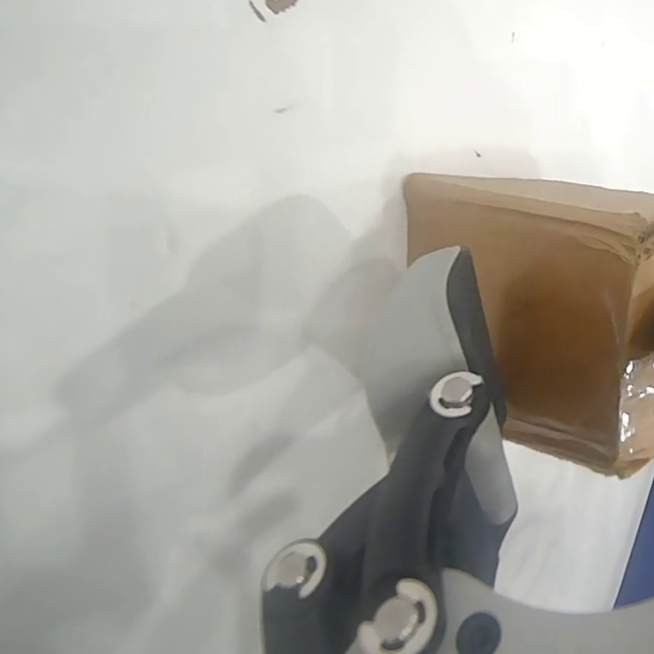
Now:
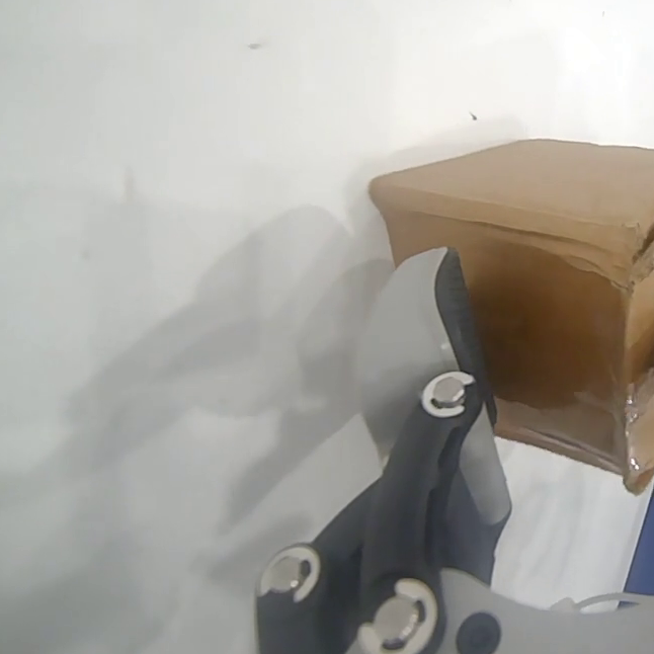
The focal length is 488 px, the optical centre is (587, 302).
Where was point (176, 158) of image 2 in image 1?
[210, 210]
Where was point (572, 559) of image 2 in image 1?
[569, 560]
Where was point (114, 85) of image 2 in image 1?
[156, 149]
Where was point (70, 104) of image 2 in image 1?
[118, 169]
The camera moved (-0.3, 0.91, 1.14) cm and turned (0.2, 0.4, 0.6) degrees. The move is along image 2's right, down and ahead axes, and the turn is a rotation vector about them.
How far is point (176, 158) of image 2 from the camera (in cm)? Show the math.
Same point in image 1: (210, 210)
Lens distortion: too large to triangulate
Depth by eye ≈ 8.9 cm
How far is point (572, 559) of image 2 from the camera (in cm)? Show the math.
Same point in image 1: (569, 560)
Lens distortion: small
Corrected for the turn = (569, 560) rotated by (-0.2, -0.4, -0.6) degrees = (568, 562)
Parallax in x = 568 − 572 = -4 px, too small to triangulate
Depth by eye ≈ 33.1 cm
